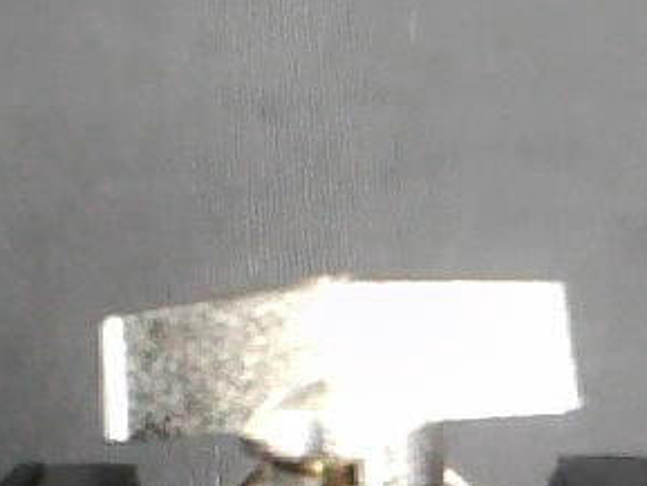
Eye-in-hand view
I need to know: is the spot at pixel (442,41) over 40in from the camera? no
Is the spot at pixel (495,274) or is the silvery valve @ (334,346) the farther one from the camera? The spot at pixel (495,274), I'd say.
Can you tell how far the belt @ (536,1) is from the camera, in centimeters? It's 48.4cm away.
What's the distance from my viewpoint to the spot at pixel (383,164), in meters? Looks like 0.455m.
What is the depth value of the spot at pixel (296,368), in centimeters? 10.1cm from the camera.
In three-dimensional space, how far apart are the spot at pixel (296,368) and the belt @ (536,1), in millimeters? My estimate is 412mm.
